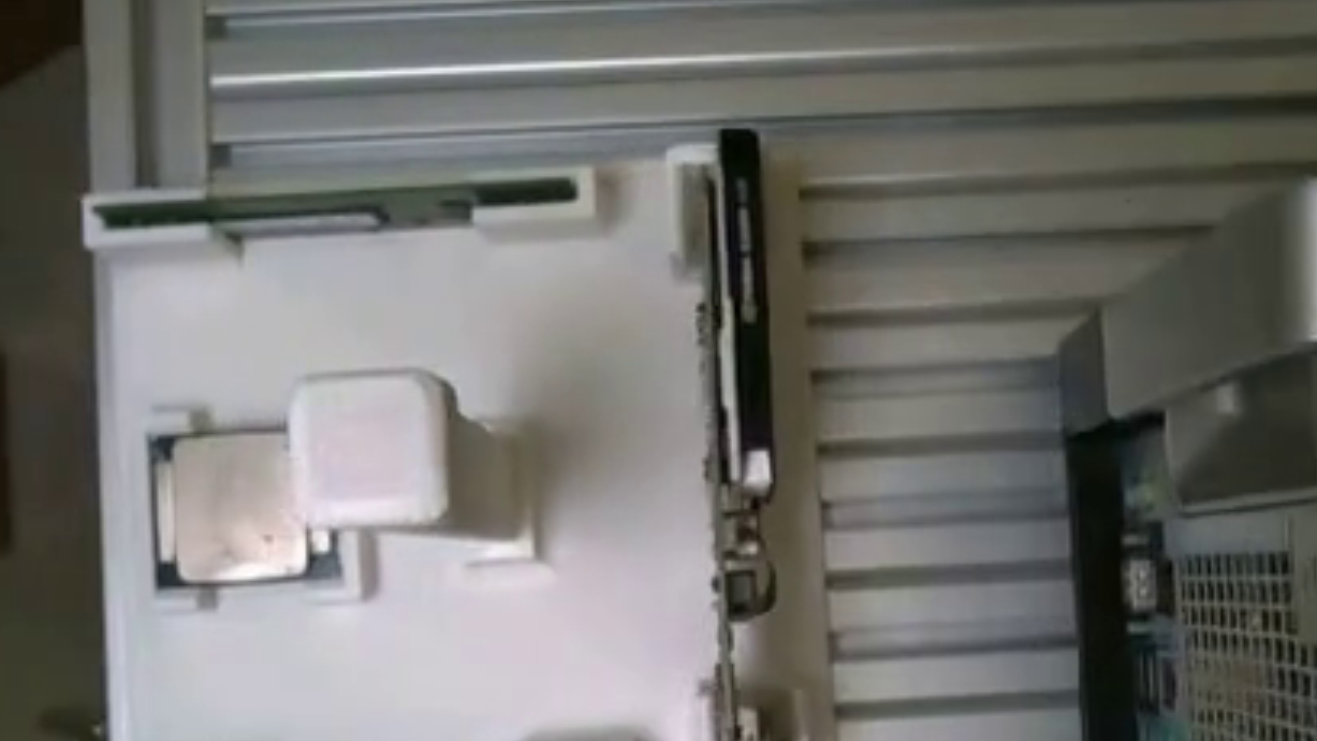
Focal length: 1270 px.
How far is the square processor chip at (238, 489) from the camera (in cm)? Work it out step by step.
Real size ≈ 4.4 cm
Edges: (234, 432), (245, 583)
Size in the image = √((245 - 234)² + (583 - 432)²) = 151 px
Distance = focal length × real size / size in the image = 1270 × 4.4 / 151 = 37.0 cm
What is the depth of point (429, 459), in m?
0.236
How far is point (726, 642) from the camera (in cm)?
30.2
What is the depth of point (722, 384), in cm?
30.7
